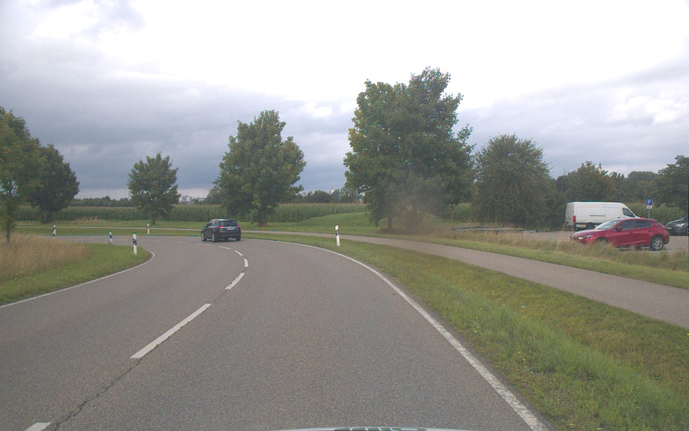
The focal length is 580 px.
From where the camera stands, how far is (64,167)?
250 feet

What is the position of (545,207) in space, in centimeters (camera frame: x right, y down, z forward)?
(1745, -43, 5171)

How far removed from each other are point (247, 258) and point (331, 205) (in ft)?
183

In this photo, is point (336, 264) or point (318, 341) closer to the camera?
point (318, 341)

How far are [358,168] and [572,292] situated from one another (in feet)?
104

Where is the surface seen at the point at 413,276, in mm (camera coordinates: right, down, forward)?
(1435, 1379, 13108)

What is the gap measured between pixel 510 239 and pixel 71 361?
26.2 metres

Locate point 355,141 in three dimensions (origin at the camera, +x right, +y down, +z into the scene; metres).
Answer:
(0.39, -5.00, 43.13)

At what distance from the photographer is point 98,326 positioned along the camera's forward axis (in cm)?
804

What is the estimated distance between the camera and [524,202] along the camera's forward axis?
5149 cm

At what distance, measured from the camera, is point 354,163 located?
41204 millimetres

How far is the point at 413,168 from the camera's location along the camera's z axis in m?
38.9

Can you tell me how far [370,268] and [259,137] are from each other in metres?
43.1

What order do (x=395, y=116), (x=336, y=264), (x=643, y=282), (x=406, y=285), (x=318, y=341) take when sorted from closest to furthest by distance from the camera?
(x=318, y=341), (x=406, y=285), (x=643, y=282), (x=336, y=264), (x=395, y=116)

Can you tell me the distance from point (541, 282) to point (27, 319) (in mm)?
10923

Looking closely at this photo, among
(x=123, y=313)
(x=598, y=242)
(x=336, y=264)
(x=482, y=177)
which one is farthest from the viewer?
(x=482, y=177)

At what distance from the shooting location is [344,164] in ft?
141

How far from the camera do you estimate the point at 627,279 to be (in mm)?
14463

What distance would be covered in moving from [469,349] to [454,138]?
38.4 m

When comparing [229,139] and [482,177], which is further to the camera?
[229,139]

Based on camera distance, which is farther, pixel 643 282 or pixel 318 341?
pixel 643 282

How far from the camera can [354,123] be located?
4371 cm

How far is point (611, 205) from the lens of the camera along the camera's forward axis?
53294 millimetres
